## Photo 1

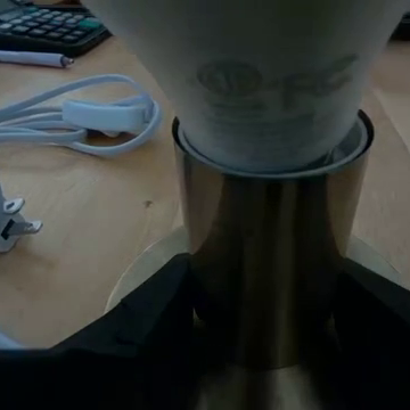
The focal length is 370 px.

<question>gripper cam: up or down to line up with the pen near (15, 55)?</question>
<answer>up</answer>
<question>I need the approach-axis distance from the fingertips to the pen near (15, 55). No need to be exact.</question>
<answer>29 cm</answer>
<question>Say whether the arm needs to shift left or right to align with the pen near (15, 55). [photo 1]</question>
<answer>left</answer>
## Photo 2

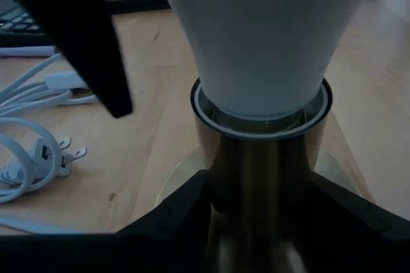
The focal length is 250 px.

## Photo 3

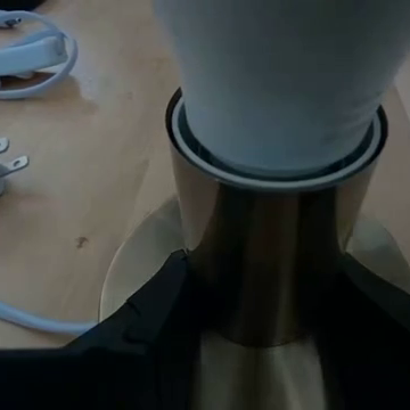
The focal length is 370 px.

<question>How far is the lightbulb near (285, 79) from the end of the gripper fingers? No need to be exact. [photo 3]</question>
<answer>7 cm</answer>
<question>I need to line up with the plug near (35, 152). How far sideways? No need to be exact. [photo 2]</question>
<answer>left 13 cm</answer>
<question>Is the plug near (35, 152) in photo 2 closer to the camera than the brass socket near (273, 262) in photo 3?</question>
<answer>no</answer>
